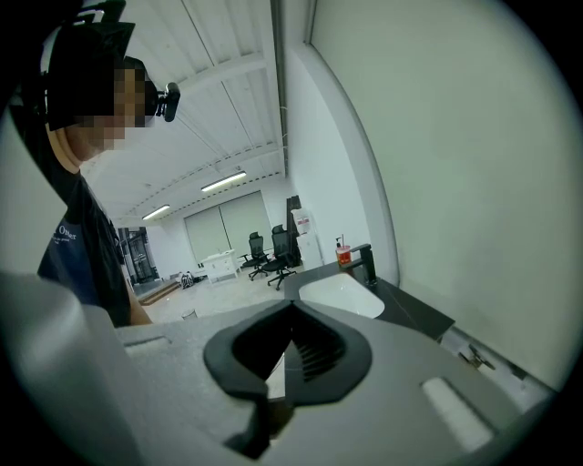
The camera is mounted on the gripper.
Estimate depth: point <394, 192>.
0.56 meters
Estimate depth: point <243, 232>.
4.23 meters
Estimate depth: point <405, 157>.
0.43 meters
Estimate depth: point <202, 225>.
4.14 meters
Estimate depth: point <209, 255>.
4.23 meters
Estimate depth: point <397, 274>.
0.66 meters
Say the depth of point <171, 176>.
2.29 meters
